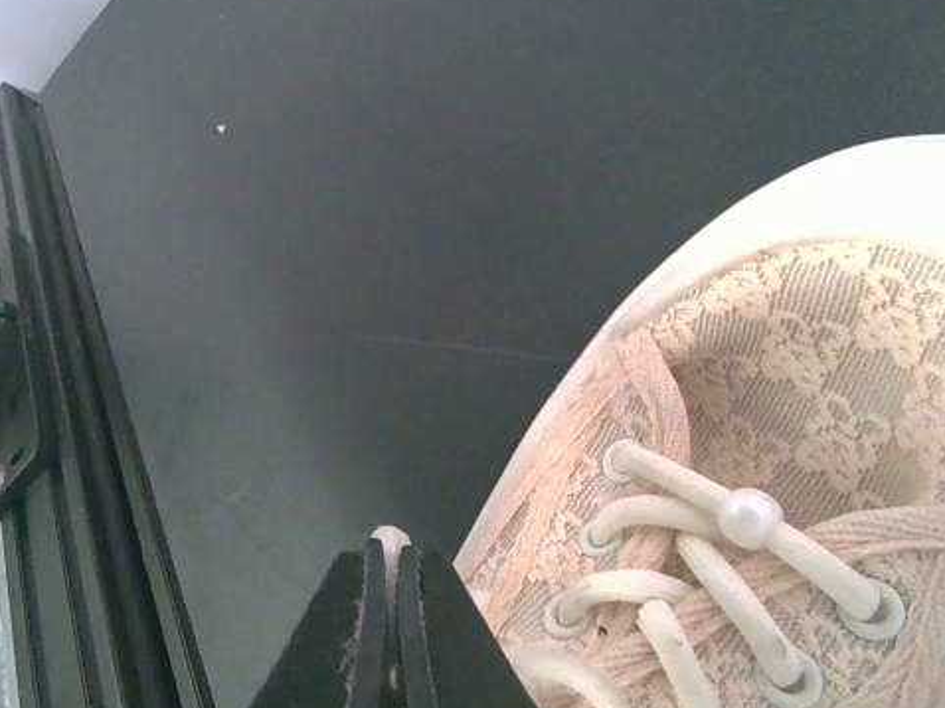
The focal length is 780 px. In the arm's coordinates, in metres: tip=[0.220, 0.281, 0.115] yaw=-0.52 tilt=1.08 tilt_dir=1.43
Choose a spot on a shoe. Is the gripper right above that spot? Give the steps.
Shoe: at (736, 554)
Spot straight below the gripper: (563, 633)
Error right in the image ≈ 0.029 m
Error up in the image ≈ 0.011 m
Image right, in the arm's axes = (cos(yaw), sin(yaw)) = (cos(-0.52), sin(-0.52)) = (0.868, -0.497)
Image up, in the arm's axes = (-sin(yaw), cos(yaw)) = (0.497, 0.868)
Move = error right * image right + error up * image up = 0.029 * (0.868, -0.497) + 0.011 * (0.497, 0.868) = (0.031, -0.005) m
Target = tip + move = (0.220, 0.281) + (0.031, -0.005) = (0.251, 0.276) m
Distance to move = sqrt(0.031^2 + (-0.005)^2) = 0.031 m
Lined up (within 0.02 m)? 0.031 >= 0.02, so no
